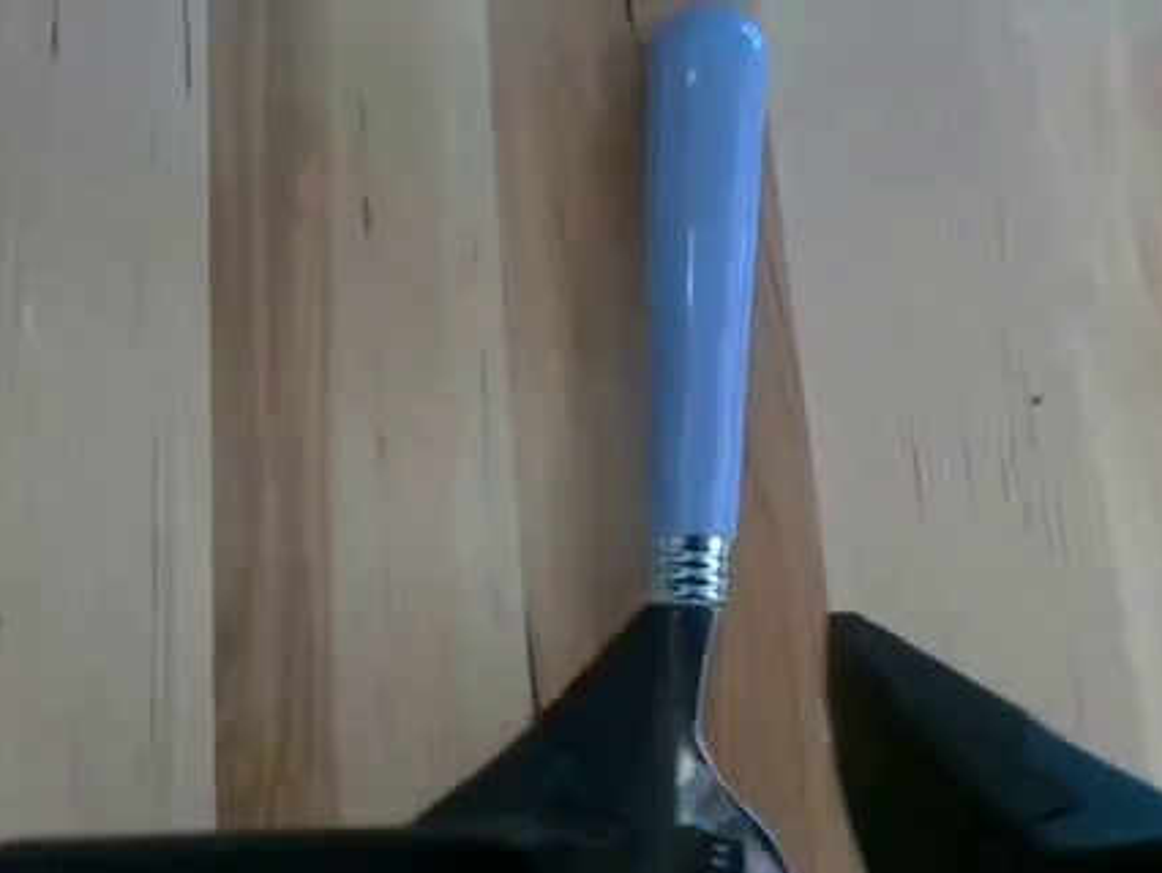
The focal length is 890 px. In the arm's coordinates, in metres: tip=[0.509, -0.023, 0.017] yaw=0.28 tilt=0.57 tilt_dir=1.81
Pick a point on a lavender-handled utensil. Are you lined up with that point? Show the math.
Lavender-handled utensil: at (707, 45)
Where the gripper would land: (759, 648)
Error right in the picture ~ -0.008 m
Error up in the picture ~ 0.091 m
Picture right, in the arm's axes = (cos(yaw), sin(yaw)) = (cos(0.28), sin(0.28)) = (0.961, 0.276)
Picture up, in the arm's axes = (-sin(yaw), cos(yaw)) = (-0.276, 0.961)
Move = error right * picture right + error up * picture up = -0.008 * (0.961, 0.276) + 0.091 * (-0.276, 0.961) = (-0.033, 0.085) m
Target = tip + move = (0.509, -0.023) + (-0.033, 0.085) = (0.476, 0.062) m
Distance to move = sqrt((-0.033)**2 + 0.085**2) = 0.091 m
Lined up (within 0.02 m)? 0.091 >= 0.02, so no
